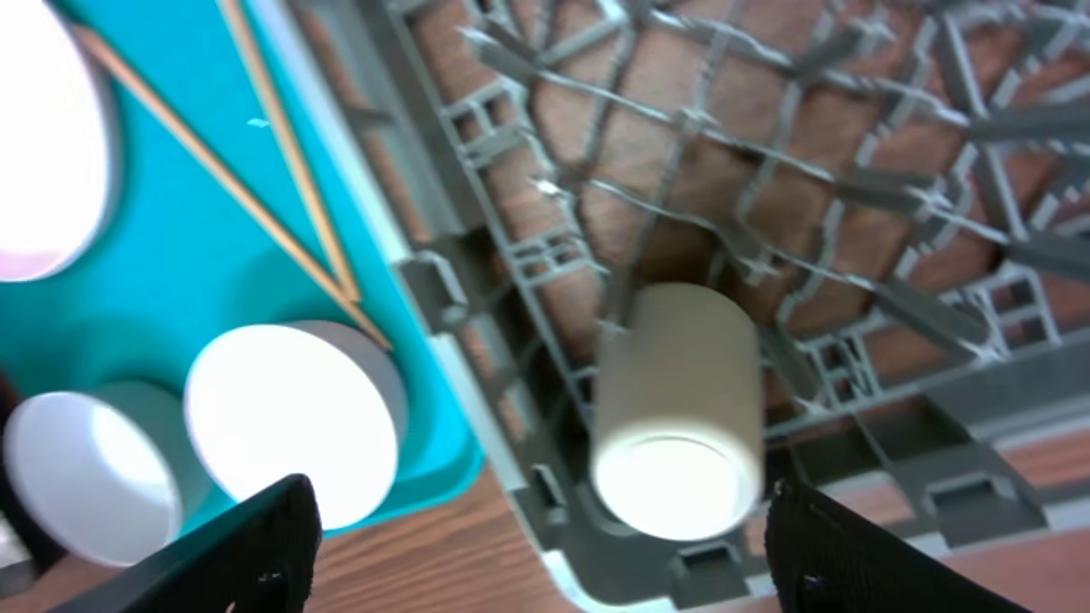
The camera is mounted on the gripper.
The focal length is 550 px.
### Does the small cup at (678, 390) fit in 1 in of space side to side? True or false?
False.

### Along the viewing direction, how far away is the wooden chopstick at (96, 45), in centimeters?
Depth: 29.5 cm.

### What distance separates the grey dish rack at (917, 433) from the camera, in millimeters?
About 232 mm from the camera.

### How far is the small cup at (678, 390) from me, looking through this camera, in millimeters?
The small cup at (678, 390) sits about 188 mm away.

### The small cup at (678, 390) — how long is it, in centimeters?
I'd put the small cup at (678, 390) at 10.3 cm.

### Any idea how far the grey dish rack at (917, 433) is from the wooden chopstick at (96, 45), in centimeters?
44.8 cm or so.

